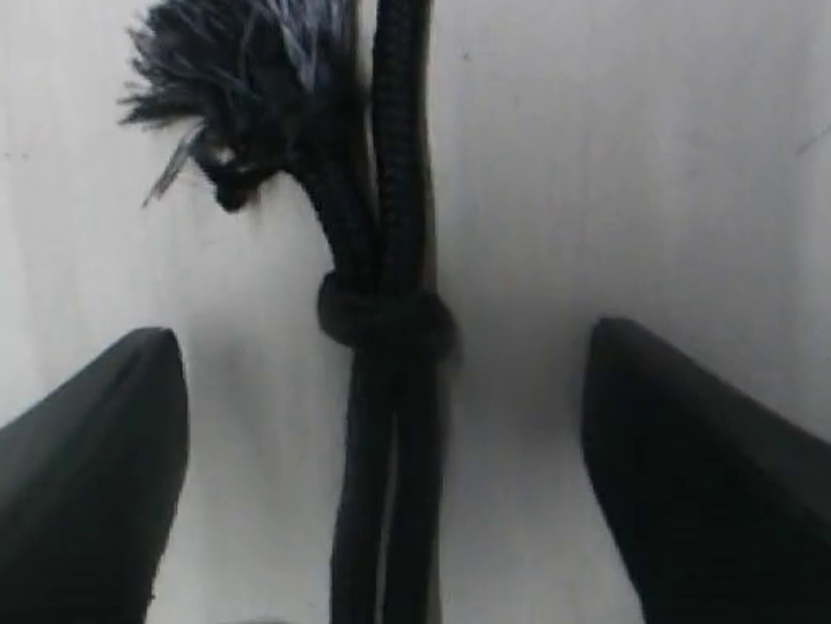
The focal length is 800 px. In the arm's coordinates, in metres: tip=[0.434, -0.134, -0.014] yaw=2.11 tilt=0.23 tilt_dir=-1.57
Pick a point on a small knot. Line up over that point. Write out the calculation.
Small knot: pixel (383, 315)
Where the gripper would land: (402, 396)
Offset right in the image ~ -0.002 m
Offset up in the image ~ 0.014 m
Image right, in the arm's axes = (cos(yaw), sin(yaw)) = (cos(2.11), sin(2.11)) = (-0.513, 0.858)
Image up, in the arm's axes = (-sin(yaw), cos(yaw)) = (-0.858, -0.513)
Move = offset right * image right + offset up * image up = -0.002 * (-0.513, 0.858) + 0.014 * (-0.858, -0.513) = (-0.011, -0.009) m
Target = tip + move = (0.434, -0.134) + (-0.011, -0.009) = (0.423, -0.143) m
Distance to move = sqrt((-0.011)**2 + (-0.009)**2) = 0.014 m
Lined up already (within 0.02 m)? 0.014 < 0.02, so yes
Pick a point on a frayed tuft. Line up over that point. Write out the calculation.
Frayed tuft: pixel (248, 44)
Where the gripper would land: (402, 396)
Offset right in the image ~ -0.022 m
Offset up in the image ~ 0.054 m
Image right, in the arm's axes = (cos(yaw), sin(yaw)) = (cos(2.11), sin(2.11)) = (-0.513, 0.858)
Image up, in the arm's axes = (-sin(yaw), cos(yaw)) = (-0.858, -0.513)
Move = offset right * image right + offset up * image up = -0.022 * (-0.513, 0.858) + 0.054 * (-0.858, -0.513) = (-0.035, -0.047) m
Target = tip + move = (0.434, -0.134) + (-0.035, -0.047) = (0.399, -0.181) m
Distance to move = sqrt((-0.035)**2 + (-0.047)**2) = 0.059 m
Lined up already (within 0.02 m)? 0.059 >= 0.02, so no
